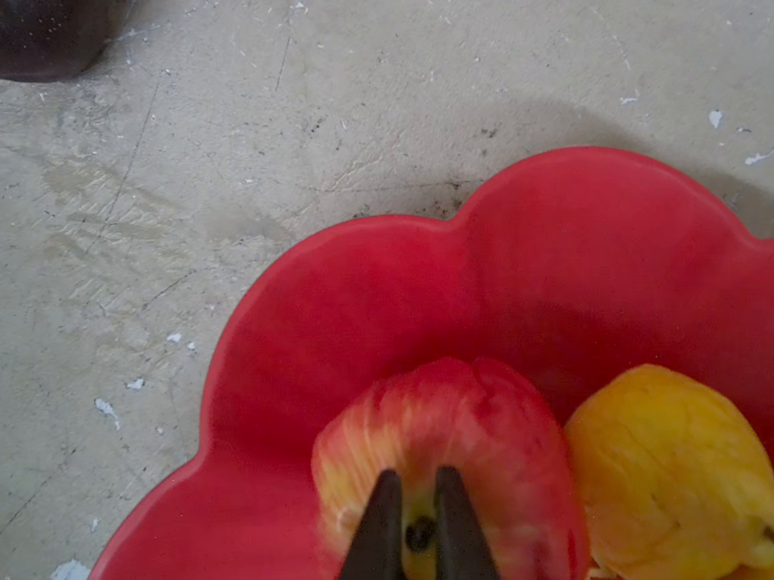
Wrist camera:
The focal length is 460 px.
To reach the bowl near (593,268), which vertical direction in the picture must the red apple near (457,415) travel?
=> Up.
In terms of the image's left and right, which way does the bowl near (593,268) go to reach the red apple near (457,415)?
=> Left.
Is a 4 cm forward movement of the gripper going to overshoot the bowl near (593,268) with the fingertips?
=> No.
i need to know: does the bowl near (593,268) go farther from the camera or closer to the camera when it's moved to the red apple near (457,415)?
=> Closer.
